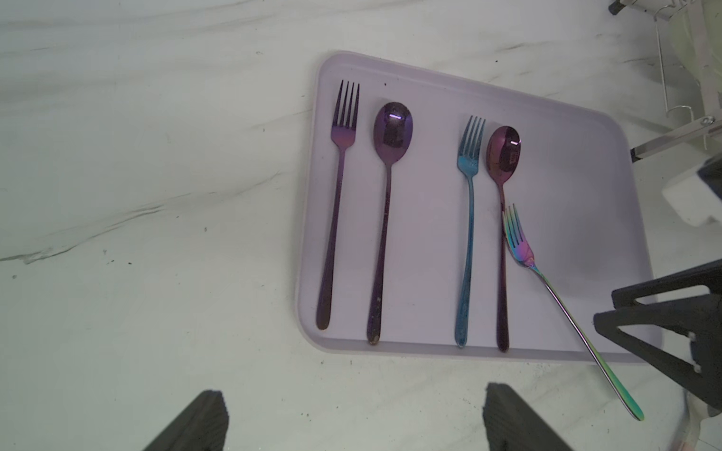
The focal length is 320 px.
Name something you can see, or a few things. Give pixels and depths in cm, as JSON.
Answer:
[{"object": "iridescent fork", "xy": [562, 309], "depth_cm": 33.8}]

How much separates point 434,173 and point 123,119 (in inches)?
11.22

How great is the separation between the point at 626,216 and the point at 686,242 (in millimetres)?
93

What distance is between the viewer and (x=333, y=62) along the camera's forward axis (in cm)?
32.1

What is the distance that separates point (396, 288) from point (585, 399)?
0.214 meters

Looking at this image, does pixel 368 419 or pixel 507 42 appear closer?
pixel 368 419

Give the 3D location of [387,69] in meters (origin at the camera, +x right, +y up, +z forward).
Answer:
(0.027, 0.155, 0.338)

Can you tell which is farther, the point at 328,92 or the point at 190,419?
the point at 328,92

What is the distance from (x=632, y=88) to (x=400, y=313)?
0.449m

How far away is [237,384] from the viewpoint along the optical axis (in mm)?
235

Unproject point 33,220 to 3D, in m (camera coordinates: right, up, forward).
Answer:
(-0.242, 0.004, 0.213)

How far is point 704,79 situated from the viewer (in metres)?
0.383

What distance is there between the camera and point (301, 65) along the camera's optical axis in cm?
30.9

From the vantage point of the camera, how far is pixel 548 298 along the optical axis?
34.0 cm

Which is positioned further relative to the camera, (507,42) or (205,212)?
(507,42)

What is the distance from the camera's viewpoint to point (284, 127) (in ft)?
0.949

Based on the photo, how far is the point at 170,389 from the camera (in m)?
0.221

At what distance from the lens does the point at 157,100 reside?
25.9 centimetres
